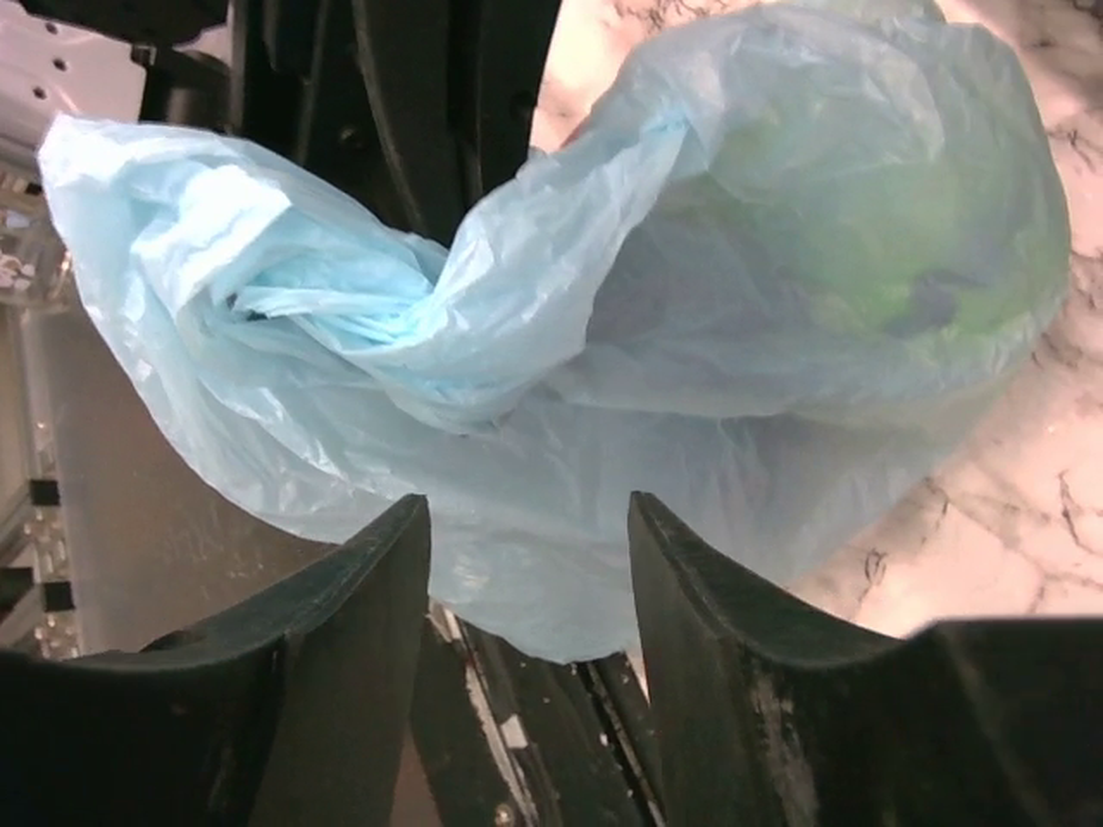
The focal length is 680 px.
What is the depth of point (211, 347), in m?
0.162
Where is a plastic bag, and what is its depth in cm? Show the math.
Pixel: (745, 305)
Endpoints: (153, 414), (1066, 270)
Size in the image = sqrt((1066 - 153)^2 + (414 - 270)^2) = 924 px
Real size ≈ 28.3 cm
Distance from the camera = focal length * real size / size in the image = 680 * 28.3 / 924 = 20.8 cm
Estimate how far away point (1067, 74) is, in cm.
25.9
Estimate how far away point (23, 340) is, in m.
0.809
